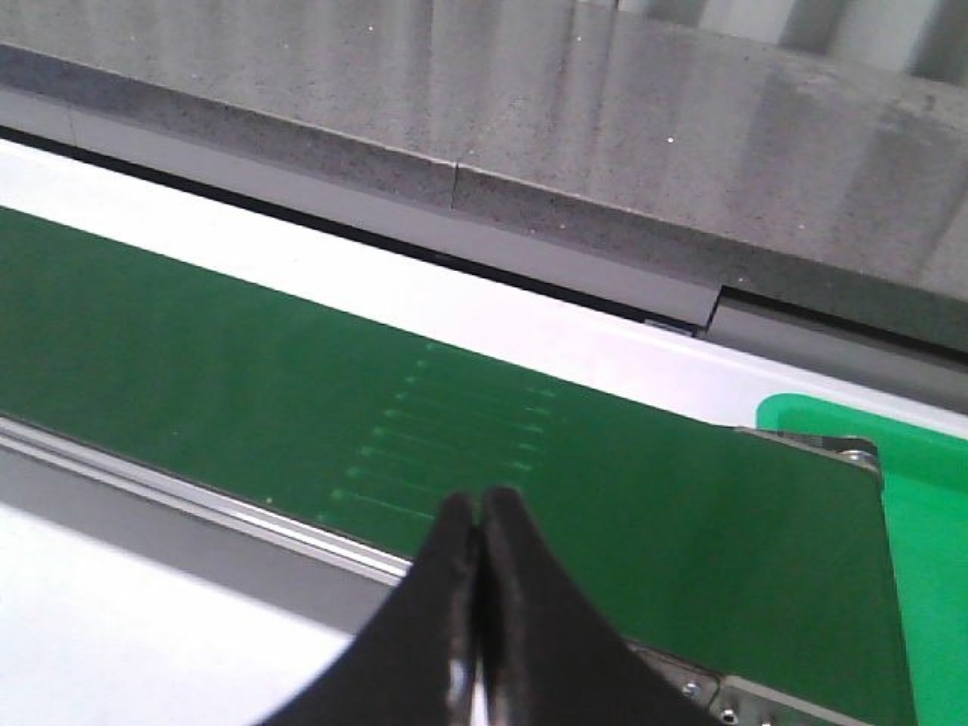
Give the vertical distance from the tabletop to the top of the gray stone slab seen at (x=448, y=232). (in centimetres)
Its top is 4.2cm up.
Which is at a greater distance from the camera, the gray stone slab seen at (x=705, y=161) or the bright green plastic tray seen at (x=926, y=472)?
The gray stone slab, by depth.
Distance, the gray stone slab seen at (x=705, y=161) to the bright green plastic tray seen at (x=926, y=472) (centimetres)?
Looks like 30.6cm.
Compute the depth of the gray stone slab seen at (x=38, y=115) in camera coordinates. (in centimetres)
Its depth is about 67.5cm.
